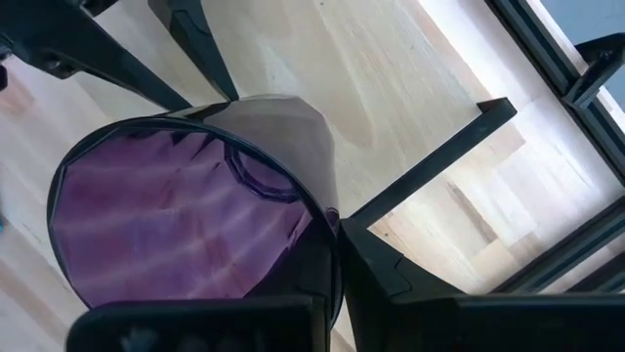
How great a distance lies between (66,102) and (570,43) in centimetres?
55.7

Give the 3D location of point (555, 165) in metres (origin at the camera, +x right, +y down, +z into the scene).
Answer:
(0.275, -0.011, 0.354)

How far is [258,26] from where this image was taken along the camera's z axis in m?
0.207

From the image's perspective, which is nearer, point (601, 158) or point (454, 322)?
point (454, 322)

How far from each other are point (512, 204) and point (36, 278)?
58.6 cm

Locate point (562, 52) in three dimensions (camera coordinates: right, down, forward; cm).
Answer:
(26.0, -12.7, 32.7)

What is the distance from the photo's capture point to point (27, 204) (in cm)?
38.5

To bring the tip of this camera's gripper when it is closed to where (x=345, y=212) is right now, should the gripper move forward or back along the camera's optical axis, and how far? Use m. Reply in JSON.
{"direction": "forward", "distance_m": 0.106}

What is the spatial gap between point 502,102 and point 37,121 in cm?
47.3

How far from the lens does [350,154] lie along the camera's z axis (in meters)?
0.213

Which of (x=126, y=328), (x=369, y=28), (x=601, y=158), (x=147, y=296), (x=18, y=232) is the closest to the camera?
(x=126, y=328)

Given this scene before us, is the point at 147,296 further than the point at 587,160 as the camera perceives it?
No

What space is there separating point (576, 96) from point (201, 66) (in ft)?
1.187

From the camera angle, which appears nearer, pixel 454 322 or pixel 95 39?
pixel 454 322

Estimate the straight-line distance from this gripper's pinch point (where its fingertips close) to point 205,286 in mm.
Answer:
67

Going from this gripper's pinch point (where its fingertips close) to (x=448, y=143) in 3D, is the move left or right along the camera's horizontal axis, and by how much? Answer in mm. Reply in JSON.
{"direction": "right", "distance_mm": 72}

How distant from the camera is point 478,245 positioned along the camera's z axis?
371 mm

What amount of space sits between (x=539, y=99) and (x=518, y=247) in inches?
6.69

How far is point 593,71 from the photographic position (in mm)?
306

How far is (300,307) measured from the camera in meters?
0.036

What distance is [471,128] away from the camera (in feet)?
0.610

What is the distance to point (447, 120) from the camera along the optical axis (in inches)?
8.08

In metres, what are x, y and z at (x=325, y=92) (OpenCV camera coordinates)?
(0.010, -0.055, 0.210)

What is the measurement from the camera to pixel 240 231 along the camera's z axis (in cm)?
13.9

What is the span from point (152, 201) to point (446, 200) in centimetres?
32.5

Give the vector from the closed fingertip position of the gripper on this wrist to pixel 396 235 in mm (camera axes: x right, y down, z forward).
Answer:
(90, 52, 264)

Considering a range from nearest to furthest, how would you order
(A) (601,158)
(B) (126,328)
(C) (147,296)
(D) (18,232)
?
1. (B) (126,328)
2. (C) (147,296)
3. (A) (601,158)
4. (D) (18,232)
